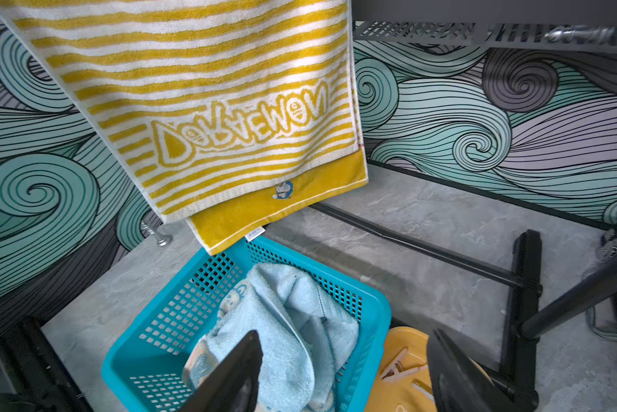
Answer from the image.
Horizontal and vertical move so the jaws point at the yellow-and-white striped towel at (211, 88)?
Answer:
left 164 millimetres / up 81 millimetres
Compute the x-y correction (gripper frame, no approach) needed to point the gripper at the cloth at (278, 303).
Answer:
left 93 millimetres / down 189 millimetres
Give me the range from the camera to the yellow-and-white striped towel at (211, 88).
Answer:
295 millimetres
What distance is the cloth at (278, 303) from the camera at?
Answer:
354 millimetres
